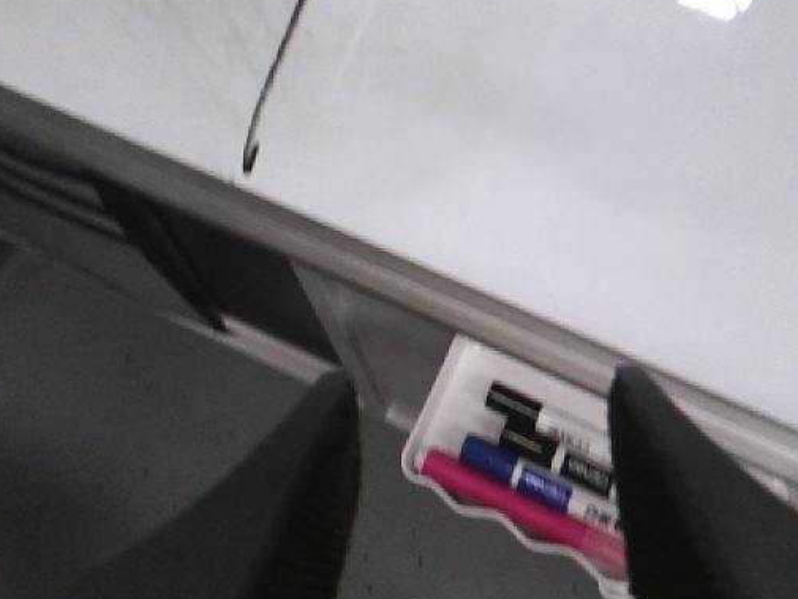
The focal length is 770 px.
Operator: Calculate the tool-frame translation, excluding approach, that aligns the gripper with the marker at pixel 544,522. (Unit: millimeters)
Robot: right by 31 millimeters; down by 219 millimeters
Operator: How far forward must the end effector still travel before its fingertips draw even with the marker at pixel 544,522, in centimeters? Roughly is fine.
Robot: 22 centimeters
